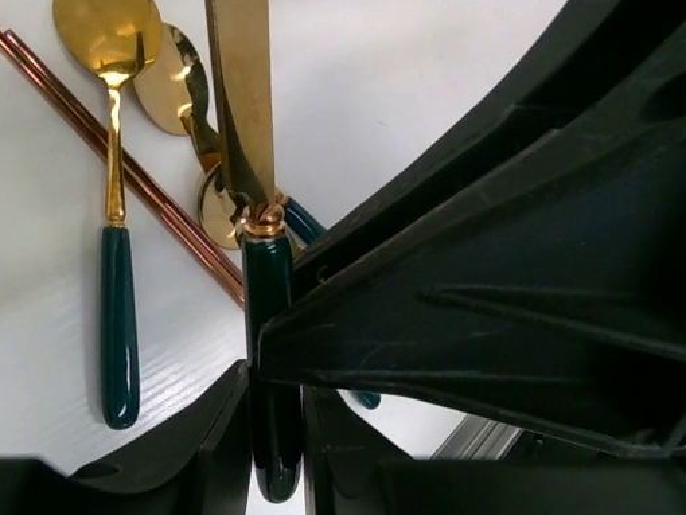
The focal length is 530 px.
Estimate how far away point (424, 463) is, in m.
0.034
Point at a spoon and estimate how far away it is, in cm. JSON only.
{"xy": [109, 28], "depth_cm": 20.5}
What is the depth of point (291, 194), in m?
0.284
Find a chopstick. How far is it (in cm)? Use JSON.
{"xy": [154, 196], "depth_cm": 22.9}
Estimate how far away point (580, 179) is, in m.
0.078
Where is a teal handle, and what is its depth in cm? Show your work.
Position in the image: (117, 324)
Opposite edges: (112, 227), (122, 427)
Apparent size = sqrt((122 - 112)^2 + (427 - 227)^2) = 200 px
Real size ≈ 8.2 cm
Depth = focal length * real size / apparent size = 530 * 8.2 / 200 = 21.7 cm
